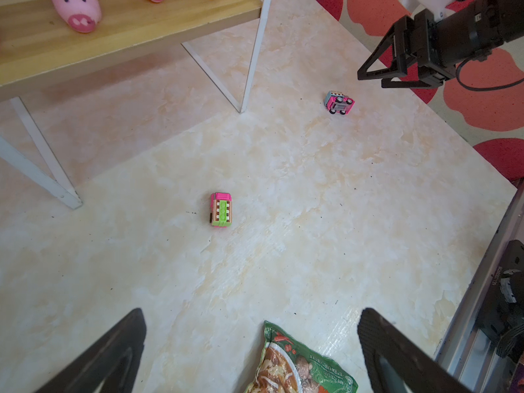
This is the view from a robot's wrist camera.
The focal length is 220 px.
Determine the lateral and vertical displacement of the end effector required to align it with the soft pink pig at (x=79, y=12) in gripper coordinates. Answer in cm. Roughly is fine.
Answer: Go 13 cm to the left and 13 cm up.
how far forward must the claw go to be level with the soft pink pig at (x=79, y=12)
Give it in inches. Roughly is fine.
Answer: Approximately 6 in.
